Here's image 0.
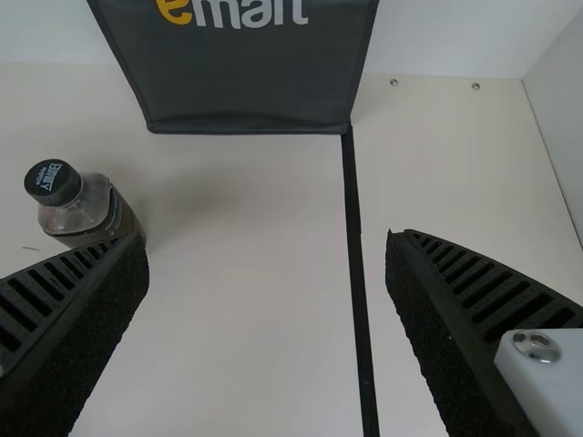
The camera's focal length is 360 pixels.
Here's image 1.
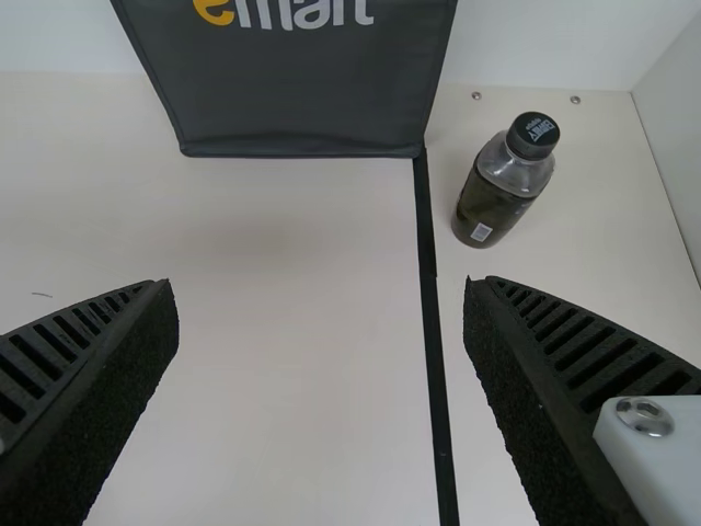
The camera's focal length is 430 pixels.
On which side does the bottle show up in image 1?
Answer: Right
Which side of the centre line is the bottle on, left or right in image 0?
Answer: Left
